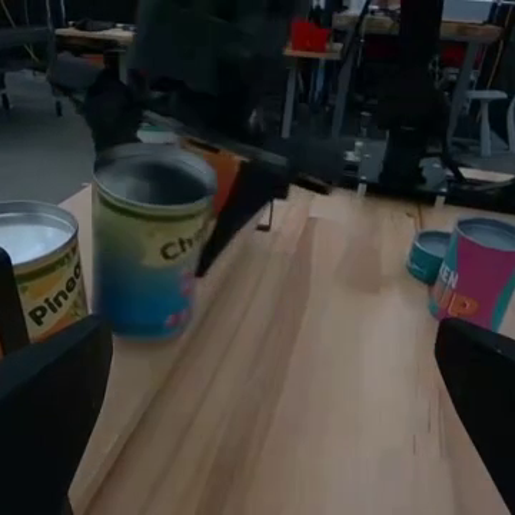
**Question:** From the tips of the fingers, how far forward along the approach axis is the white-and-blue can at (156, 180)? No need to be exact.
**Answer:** 15 cm.

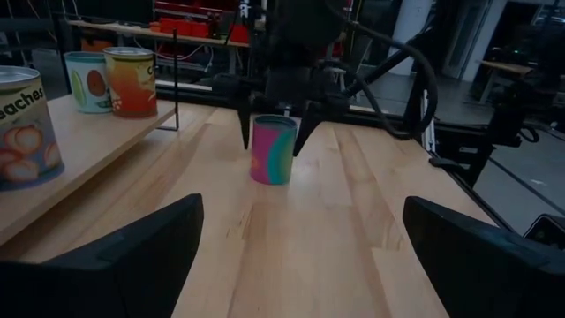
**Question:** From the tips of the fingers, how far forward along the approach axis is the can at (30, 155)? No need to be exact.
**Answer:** 15 cm.

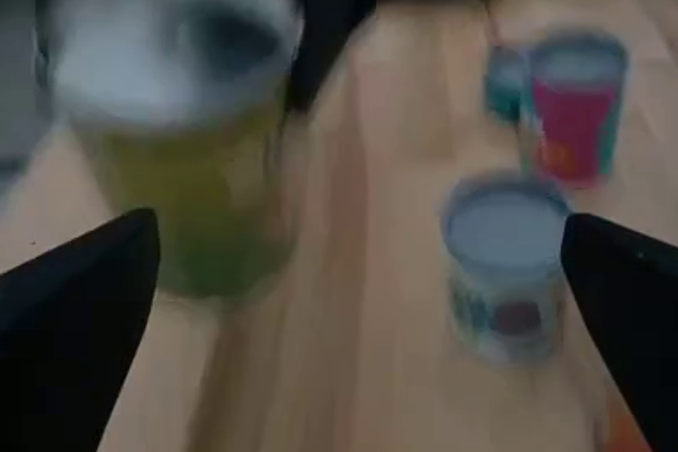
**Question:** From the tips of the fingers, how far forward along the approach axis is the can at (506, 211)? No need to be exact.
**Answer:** 15 cm.

